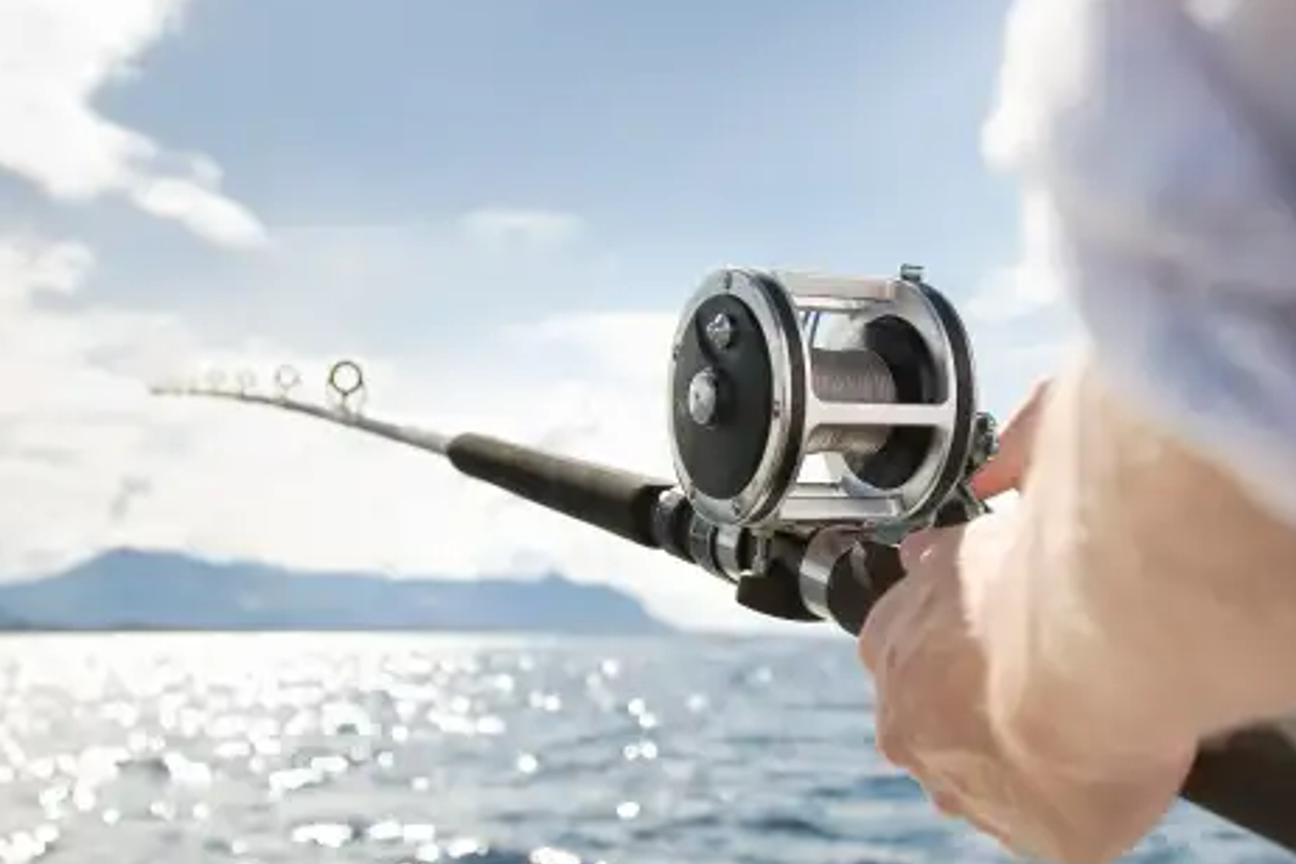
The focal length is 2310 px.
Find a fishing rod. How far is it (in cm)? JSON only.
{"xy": [840, 500], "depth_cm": 82.8}
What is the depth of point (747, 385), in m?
0.81
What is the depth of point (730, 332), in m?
0.82
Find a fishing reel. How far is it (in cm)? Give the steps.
Pixel: (820, 419)
Opposite edges: (685, 503), (963, 329)
Apparent size = √((963 − 685)² + (503 − 329)²) = 328 px
True size ≈ 11.7 cm
Distance from the camera = focal length × true size / apparent size = 2310 × 11.7 / 328 = 82.4 cm
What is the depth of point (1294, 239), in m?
0.44
